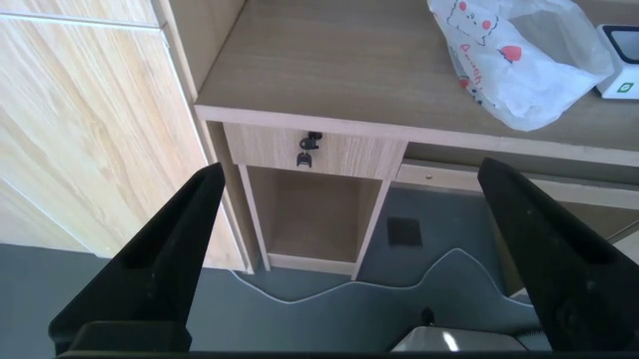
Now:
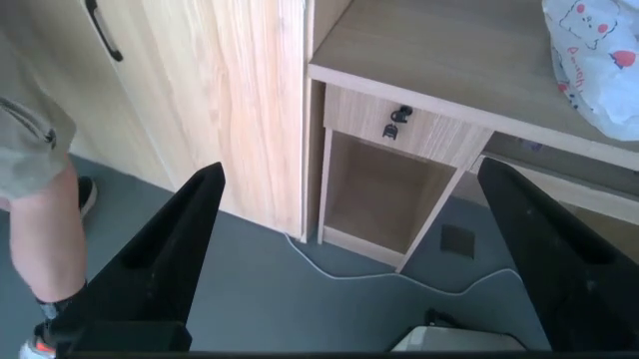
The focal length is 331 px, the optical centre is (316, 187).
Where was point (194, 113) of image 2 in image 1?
[81, 173]
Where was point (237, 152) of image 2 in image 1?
[146, 204]
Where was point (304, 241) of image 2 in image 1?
[251, 273]
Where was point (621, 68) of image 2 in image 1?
[511, 62]
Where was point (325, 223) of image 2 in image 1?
[268, 251]
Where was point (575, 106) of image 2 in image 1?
[479, 101]
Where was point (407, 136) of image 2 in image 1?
[324, 159]
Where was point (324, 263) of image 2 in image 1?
[277, 289]
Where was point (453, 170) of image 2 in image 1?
[380, 181]
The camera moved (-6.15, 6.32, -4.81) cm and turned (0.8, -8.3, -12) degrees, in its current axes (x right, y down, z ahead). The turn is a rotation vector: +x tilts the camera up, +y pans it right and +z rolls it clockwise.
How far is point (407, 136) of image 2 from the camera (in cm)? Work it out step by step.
In image 1: (324, 159)
Lens distortion: small
Without the rotation = (324, 159) rotated by (-0.8, 8.3, 12) degrees = (377, 171)
Disparity in y = 171 - 136 = 35 px
Pixels from centre = 171 - 187 = -16 px
Depth = (focal length × move down - pixels from centre × move ahead) / disparity = (331 × 6.32 - (-16) × (-4.81)) / 35 = (2091.92 - 76.96) / 35 = 2014.96 / 35 = 57.6 cm
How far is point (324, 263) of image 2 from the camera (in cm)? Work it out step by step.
In image 1: (277, 289)
Lens distortion: small
Without the rotation = (277, 289) rotated by (-0.8, 8.3, 12) degrees = (304, 288)
Disparity in y = 288 - 263 = 25 px
Pixels from centre = 288 - 187 = 101 px
Depth = (focal length × move down - pixels from centre × move ahead) / disparity = (331 × 6.32 - 101 × (-4.81)) / 25 = (2091.92 - (-485.81)) / 25 = 2577.73 / 25 = 103.1 cm
